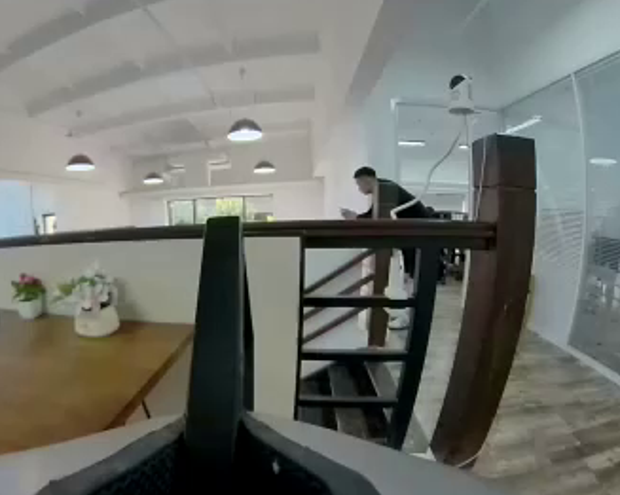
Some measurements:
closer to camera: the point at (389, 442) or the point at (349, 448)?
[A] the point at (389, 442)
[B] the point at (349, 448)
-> B
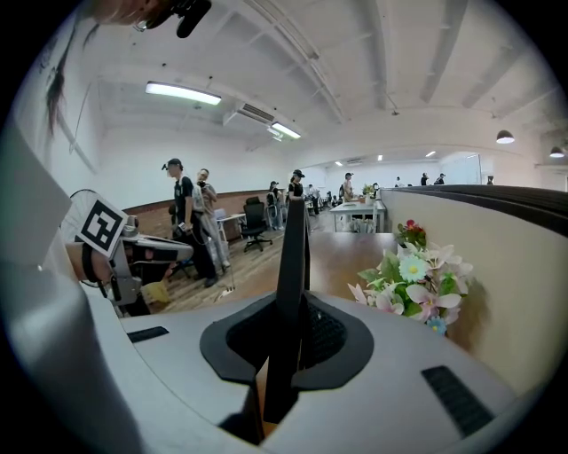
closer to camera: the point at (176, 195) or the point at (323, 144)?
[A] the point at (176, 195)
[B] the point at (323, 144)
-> A
